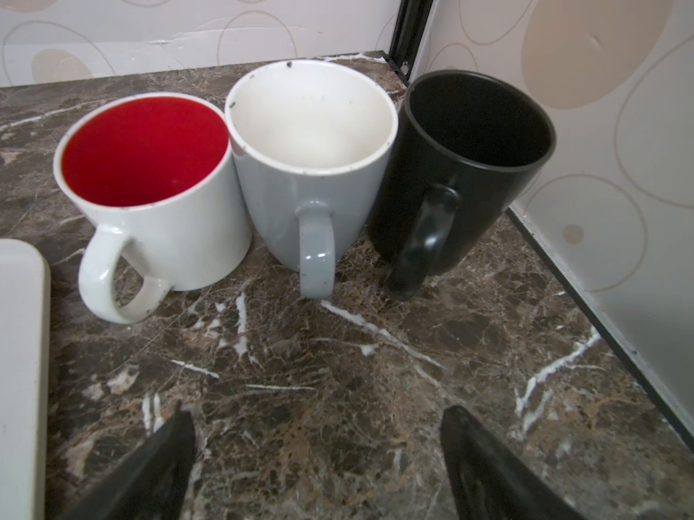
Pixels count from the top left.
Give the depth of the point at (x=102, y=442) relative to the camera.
13.9 cm
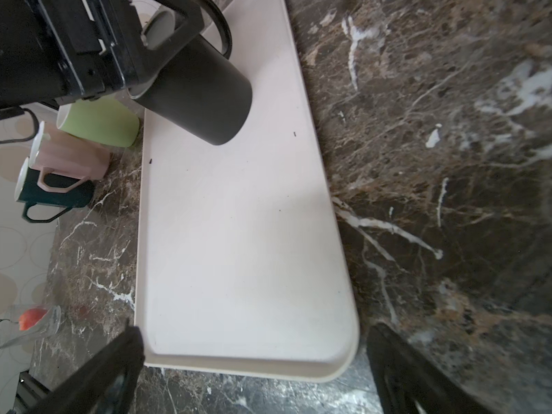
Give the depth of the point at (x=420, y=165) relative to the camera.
15.6 cm
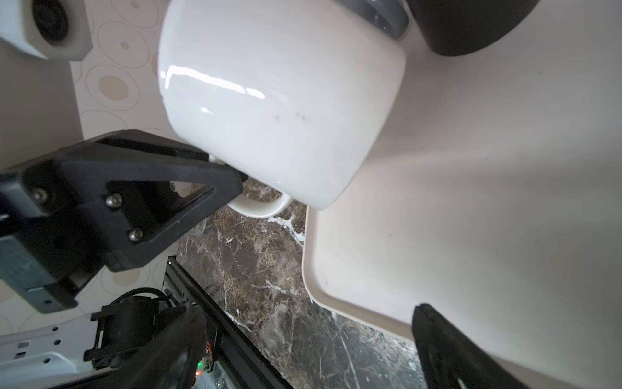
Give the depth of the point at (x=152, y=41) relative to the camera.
61.4 cm
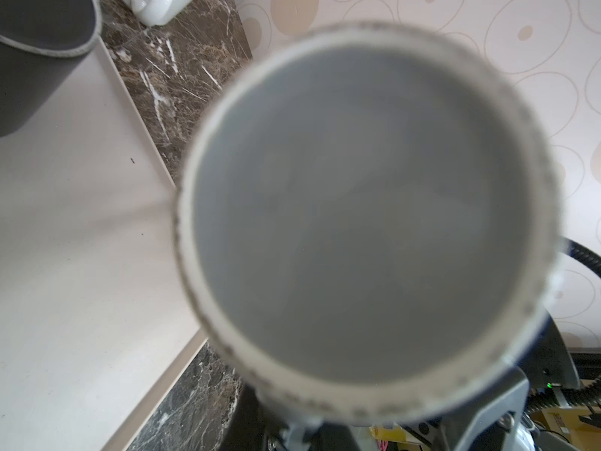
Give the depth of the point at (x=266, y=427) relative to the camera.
6.0 cm
